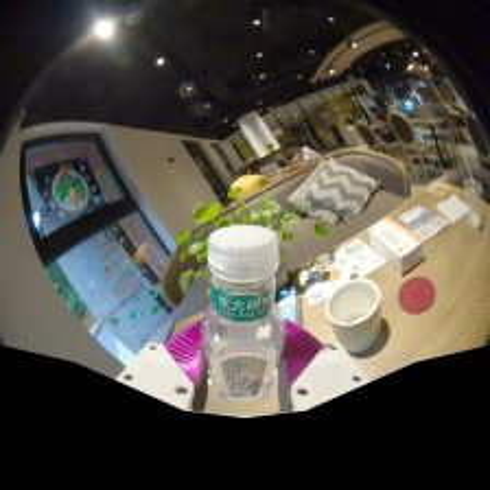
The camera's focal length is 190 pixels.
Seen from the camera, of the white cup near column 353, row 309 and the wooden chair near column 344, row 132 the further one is the wooden chair.
